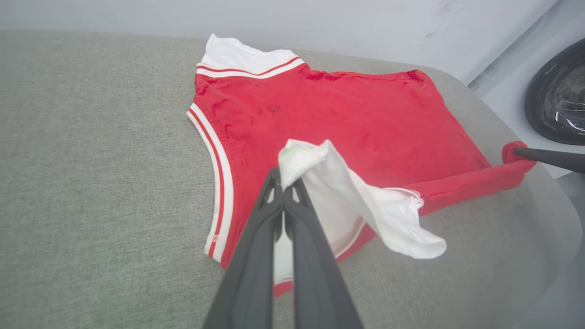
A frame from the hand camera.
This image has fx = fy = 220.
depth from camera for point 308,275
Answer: 6.0 cm.
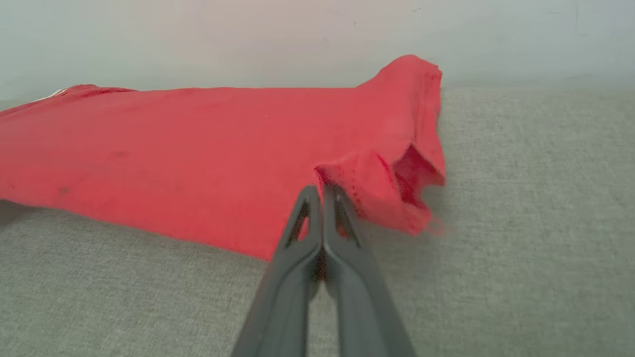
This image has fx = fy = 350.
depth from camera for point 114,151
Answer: 22.6 cm.
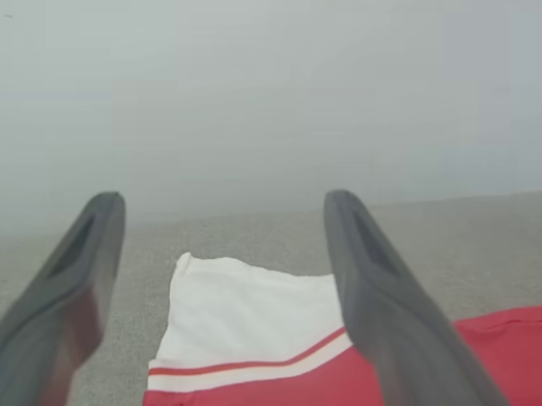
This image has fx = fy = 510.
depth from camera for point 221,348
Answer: 31.8 cm.
